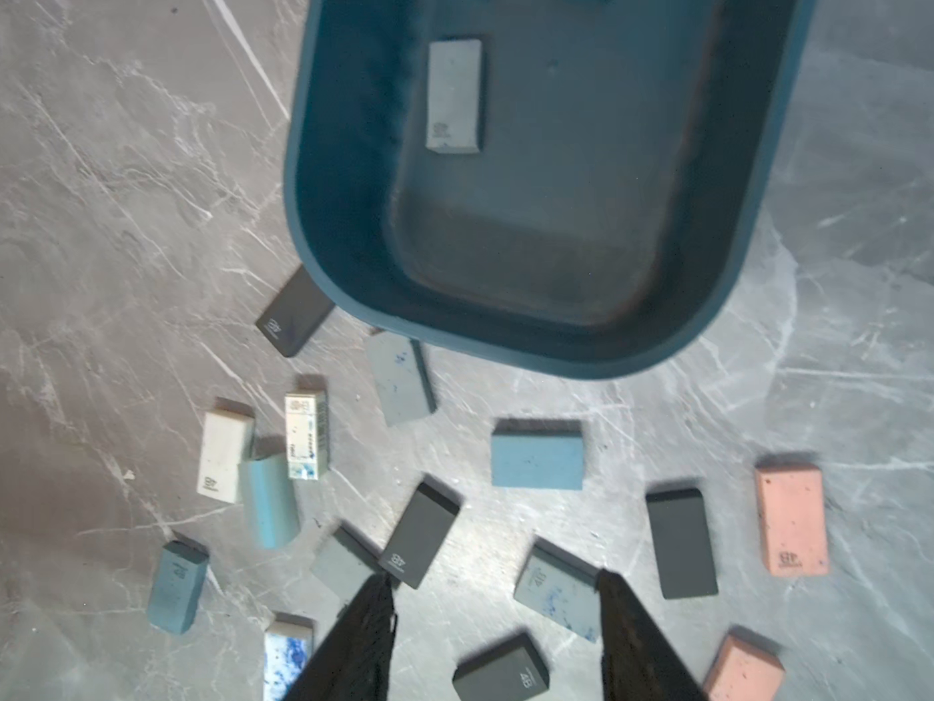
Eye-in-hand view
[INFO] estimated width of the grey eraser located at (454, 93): 1.0 inches
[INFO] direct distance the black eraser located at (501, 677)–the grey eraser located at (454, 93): 10.5 inches
